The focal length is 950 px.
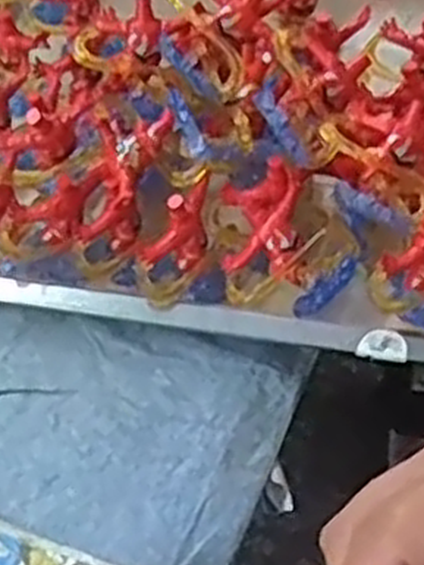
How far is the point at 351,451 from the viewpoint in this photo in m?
1.14

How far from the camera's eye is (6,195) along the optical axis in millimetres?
419

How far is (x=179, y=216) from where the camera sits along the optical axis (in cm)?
40.1

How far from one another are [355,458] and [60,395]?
2.587 feet

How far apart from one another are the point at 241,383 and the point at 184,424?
31mm

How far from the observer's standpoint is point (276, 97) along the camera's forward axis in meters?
0.41

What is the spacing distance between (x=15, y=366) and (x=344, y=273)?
0.15m

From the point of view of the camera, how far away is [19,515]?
1.216 ft

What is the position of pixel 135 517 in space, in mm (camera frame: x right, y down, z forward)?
(-30, 92, 366)

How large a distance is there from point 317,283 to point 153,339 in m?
0.08

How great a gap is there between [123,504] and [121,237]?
0.388 feet

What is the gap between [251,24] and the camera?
16.54 inches

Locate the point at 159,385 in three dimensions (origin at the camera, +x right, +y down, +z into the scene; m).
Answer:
(-0.023, 0.044, 0.402)

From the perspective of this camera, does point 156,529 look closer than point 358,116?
Yes

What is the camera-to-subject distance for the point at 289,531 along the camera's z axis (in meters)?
1.10

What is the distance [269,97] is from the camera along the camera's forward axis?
401 millimetres

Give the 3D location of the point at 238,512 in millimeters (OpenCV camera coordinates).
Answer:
(10, 91, 370)

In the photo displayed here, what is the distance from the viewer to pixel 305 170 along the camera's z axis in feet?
1.35
